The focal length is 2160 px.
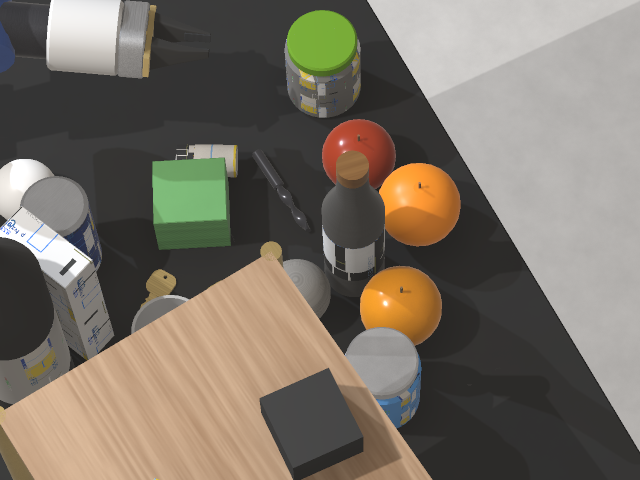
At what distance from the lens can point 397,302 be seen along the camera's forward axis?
2.06 m

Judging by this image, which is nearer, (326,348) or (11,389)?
(326,348)

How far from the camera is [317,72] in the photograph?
2146 millimetres

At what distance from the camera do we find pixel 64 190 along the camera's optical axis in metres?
2.07

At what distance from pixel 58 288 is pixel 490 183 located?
1.29 m

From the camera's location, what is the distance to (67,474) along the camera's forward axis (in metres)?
1.75

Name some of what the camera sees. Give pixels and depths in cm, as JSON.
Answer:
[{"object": "block", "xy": [311, 424], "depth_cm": 172.6}, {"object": "jar", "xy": [388, 370], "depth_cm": 200.8}]

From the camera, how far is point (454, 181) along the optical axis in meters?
2.20

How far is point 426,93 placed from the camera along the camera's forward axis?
322.8 centimetres

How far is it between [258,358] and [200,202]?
1.208 ft

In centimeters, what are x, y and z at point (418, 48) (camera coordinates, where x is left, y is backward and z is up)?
(-14.9, -326.0, 28.9)

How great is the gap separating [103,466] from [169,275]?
0.43 m

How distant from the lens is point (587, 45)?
3256mm

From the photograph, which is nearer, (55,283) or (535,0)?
(55,283)

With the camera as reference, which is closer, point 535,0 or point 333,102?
point 333,102

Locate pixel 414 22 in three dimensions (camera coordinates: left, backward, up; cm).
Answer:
(-14.4, -328.0, 33.0)

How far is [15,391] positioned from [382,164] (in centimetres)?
42.7

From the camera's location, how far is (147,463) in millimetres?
1753
